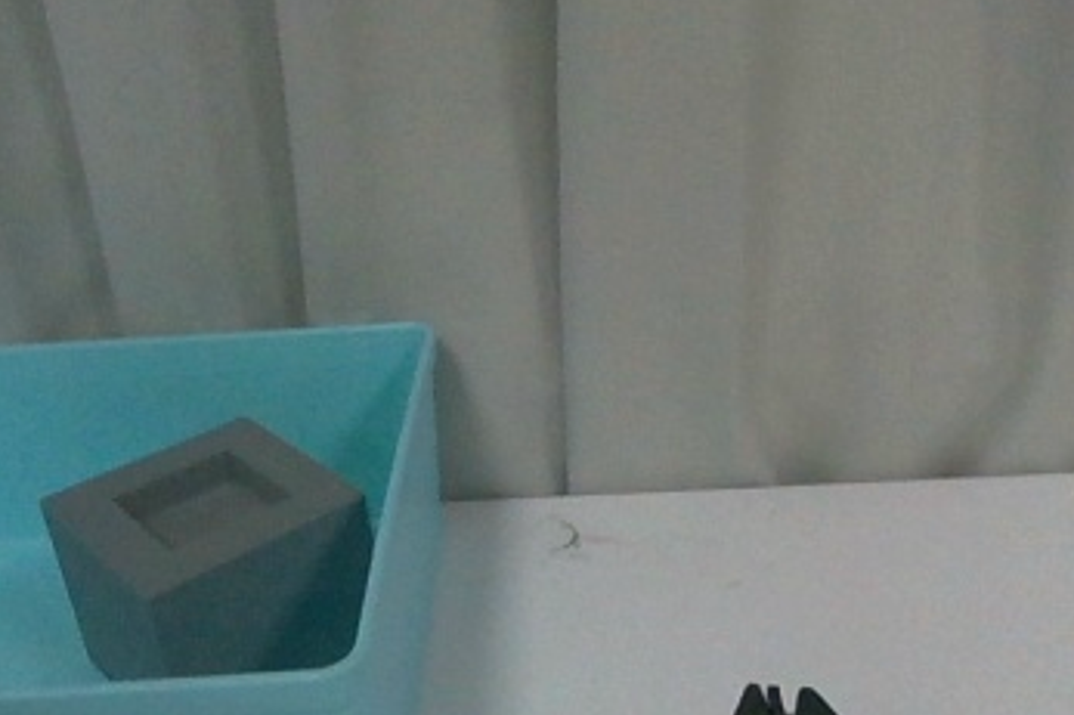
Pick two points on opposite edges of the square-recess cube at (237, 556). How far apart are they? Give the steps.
Actual size: about 12.2 cm
Opposite edges: (74, 611), (365, 514)
Apparent size = sqrt((365 - 74)^2 + (611 - 514)^2) = 307 px
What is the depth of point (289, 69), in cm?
48.6
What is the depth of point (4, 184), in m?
0.517
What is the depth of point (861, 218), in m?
0.541
